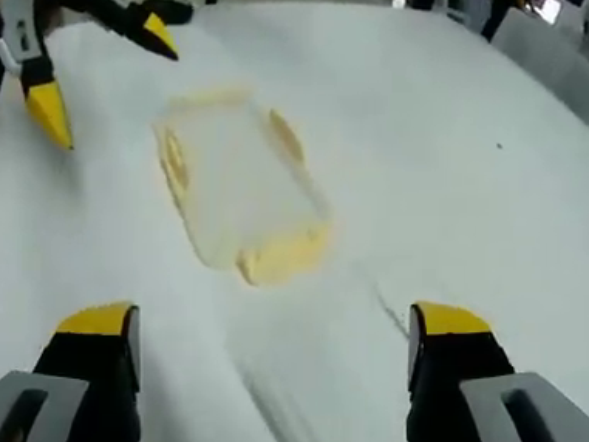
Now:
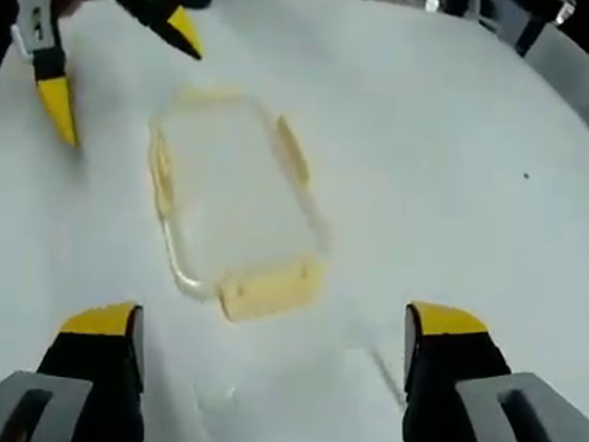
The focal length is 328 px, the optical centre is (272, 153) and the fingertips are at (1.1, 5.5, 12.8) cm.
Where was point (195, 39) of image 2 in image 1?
[170, 40]
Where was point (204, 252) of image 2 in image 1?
[220, 229]
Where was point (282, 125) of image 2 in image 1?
[274, 117]
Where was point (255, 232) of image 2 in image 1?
[264, 208]
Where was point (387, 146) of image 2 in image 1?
[370, 129]
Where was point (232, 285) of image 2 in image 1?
[251, 253]
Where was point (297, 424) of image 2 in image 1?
[322, 369]
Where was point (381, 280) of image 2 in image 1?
[381, 243]
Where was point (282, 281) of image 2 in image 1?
[294, 248]
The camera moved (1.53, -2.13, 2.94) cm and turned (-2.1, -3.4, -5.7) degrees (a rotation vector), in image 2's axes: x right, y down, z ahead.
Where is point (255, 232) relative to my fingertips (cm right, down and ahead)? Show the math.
In image 1: (264, 208)
Lens distortion: small
Without the rotation = (264, 208) rotated by (2.1, 3.4, 5.7) degrees = (279, 196)
Disparity in y = 196 − 232 = -36 px
Pixels from centre = 196 − 153 = 43 px
Depth = (focal length × move down − pixels from centre × move ahead) / disparity = (328 × (-2.13) − 43 × 2.94) / (-36) = (-698.64 − 126.42) / (-36) = -825.06 / (-36) = 22.9 cm
Right of the camera ≈ -1.2 cm
Down from the camera ≈ 5.7 cm
From the fingertips = (right, down, depth) − fingertips = (-1.2, 5.7, 22.9) − (1.1, 5.5, 12.8) = (-2.3, 0.2, 10.1) cm
Between the fingers? no
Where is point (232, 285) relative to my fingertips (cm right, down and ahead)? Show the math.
In image 1: (251, 253)
Lens distortion: too large to triangulate
Estimated depth ≈ 18.1 cm
Right of the camera ≈ -2.3 cm
Down from the camera ≈ 7.8 cm
From the fingertips = (right, down, depth) − fingertips = (-2.3, 7.8, 18.1) − (1.1, 5.5, 12.8) = (-3.4, 2.3, 5.3) cm
Between the fingers? no
